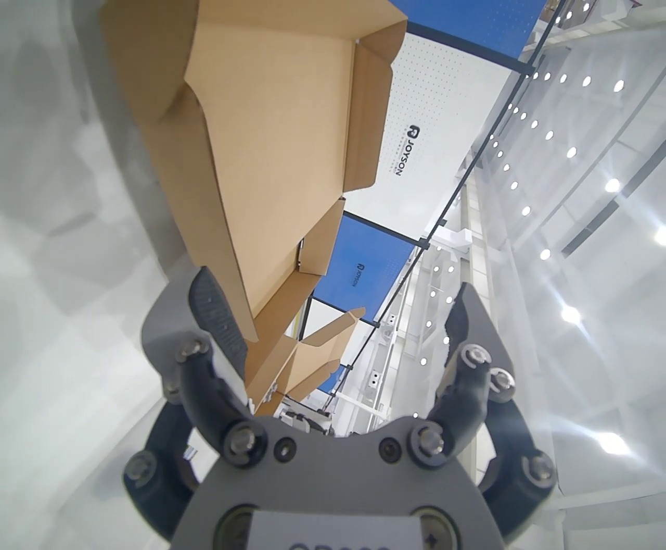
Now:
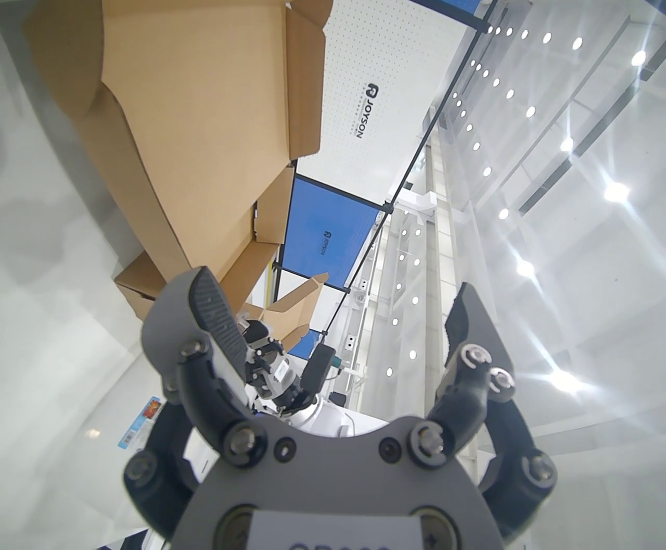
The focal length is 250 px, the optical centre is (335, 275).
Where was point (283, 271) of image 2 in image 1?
[314, 300]
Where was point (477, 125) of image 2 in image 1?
[515, 165]
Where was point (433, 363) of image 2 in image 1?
hidden
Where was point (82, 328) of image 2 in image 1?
[120, 356]
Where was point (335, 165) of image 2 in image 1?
[373, 201]
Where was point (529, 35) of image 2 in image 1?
[568, 79]
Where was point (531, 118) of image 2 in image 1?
[572, 159]
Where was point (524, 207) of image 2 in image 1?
[568, 248]
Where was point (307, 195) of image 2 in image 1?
[346, 228]
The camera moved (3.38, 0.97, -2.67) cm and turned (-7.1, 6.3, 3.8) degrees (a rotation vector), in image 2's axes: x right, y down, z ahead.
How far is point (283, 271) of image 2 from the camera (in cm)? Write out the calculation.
Match in image 1: (314, 300)
Lens distortion: small
Corrected for the turn = (314, 300) rotated by (7.1, -6.3, -3.8) degrees = (287, 271)
Disparity in x = 287 - 283 = 4 px, too small to triangulate
Estimated depth ~ 377.6 cm
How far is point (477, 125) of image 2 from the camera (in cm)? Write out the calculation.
Match in image 1: (515, 165)
Lens distortion: too large to triangulate
Estimated depth ~ 560.8 cm
